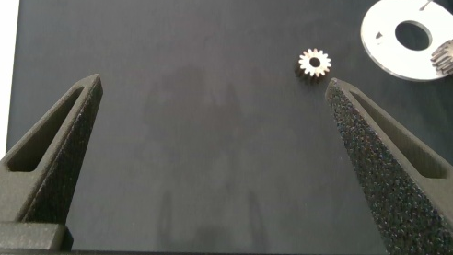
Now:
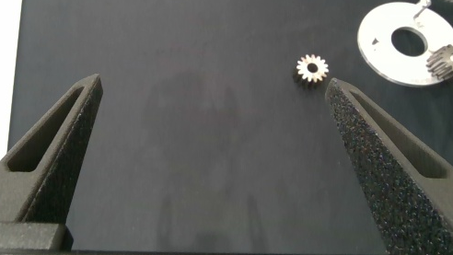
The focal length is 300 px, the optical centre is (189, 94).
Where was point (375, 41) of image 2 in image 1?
[378, 35]
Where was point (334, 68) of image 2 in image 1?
[337, 62]
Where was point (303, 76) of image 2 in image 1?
[305, 71]
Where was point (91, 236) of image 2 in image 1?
[91, 232]
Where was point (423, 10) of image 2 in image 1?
[428, 3]
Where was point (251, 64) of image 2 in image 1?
[253, 59]
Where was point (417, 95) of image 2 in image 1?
[421, 89]
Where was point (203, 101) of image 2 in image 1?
[204, 96]
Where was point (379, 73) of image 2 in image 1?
[383, 67]
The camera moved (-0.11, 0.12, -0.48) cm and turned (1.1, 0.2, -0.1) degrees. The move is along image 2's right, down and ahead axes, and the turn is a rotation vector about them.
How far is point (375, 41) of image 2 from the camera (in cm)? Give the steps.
In image 1: (378, 35)
Lens distortion: small
With the camera's turn undone = (378, 35) rotated by (-1.1, -0.2, 0.1) degrees = (376, 41)
Shift in x = 376 - 375 = 1 px, too small to triangulate
Estimated depth ≈ 43.8 cm
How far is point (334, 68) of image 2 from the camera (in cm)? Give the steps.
In image 1: (337, 62)
Lens distortion: small
With the camera's turn undone = (337, 62) rotated by (-1.1, -0.2, 0.1) degrees = (335, 68)
Shift in x = 335 - 334 = 1 px, too small to triangulate
Estimated depth ≈ 43.2 cm
